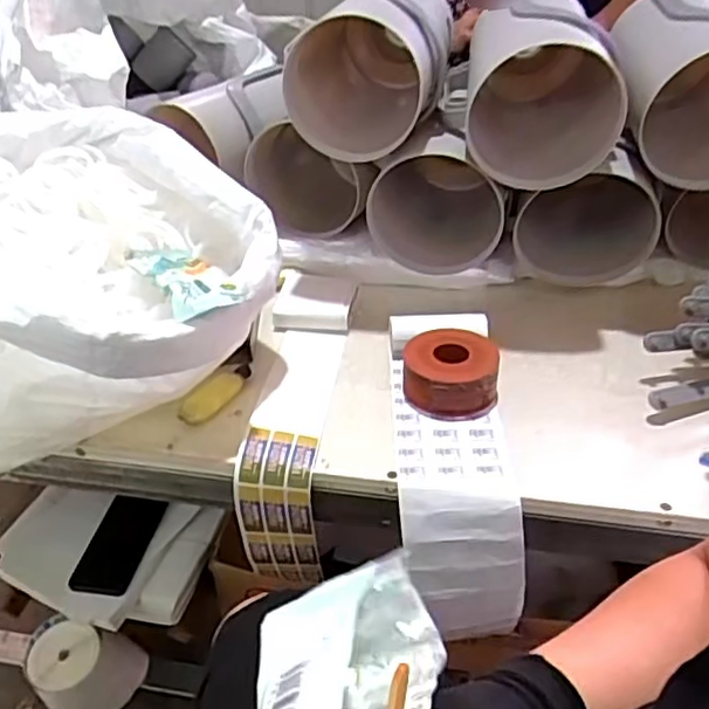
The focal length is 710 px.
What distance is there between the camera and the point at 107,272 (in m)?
0.774

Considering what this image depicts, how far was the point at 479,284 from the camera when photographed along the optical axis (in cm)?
93.2

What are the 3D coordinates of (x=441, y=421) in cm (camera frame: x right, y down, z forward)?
(8.9, 6.9, 72.5)

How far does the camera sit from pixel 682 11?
0.779 m

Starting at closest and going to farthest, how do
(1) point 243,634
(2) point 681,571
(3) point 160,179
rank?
1. (2) point 681,571
2. (1) point 243,634
3. (3) point 160,179

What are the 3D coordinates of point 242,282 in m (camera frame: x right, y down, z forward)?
(-0.109, -0.070, 0.687)

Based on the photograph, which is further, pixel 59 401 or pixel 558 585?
pixel 558 585

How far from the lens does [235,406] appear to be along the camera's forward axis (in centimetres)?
75.6

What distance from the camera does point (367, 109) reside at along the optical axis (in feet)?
3.079

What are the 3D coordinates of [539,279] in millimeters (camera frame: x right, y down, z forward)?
(242, -98, 934)

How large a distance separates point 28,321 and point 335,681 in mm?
461

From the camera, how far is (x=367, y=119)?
3.063 feet

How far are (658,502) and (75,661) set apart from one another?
0.724 m

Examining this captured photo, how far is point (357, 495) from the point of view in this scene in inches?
26.46

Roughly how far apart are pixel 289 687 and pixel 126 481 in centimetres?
52.6

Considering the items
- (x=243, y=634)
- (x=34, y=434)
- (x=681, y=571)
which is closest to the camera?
(x=681, y=571)

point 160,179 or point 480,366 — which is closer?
point 480,366

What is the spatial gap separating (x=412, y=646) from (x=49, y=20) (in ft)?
4.064

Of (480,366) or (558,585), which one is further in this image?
(558,585)

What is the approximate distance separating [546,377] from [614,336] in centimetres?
12.1

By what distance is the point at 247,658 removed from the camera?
23.16 inches

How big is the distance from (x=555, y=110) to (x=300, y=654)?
816 mm

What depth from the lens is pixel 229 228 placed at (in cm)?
78.5
